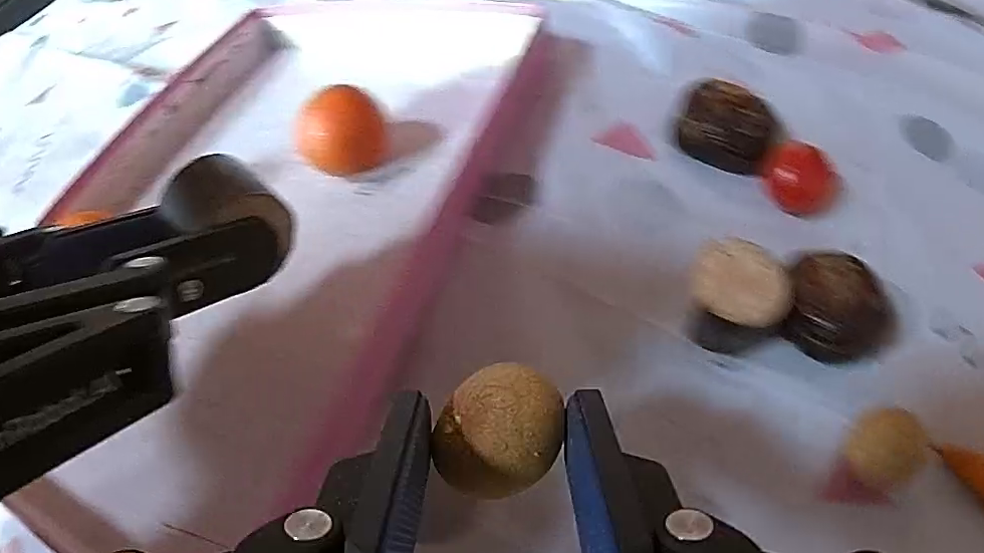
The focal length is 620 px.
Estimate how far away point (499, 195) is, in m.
0.241
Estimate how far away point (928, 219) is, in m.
0.217
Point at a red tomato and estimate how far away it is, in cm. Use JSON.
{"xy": [801, 182], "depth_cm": 21.7}
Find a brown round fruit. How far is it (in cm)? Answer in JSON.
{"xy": [500, 427], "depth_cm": 11.1}
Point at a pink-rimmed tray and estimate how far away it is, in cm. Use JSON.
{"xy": [283, 372], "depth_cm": 19.5}
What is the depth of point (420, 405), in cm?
11.2
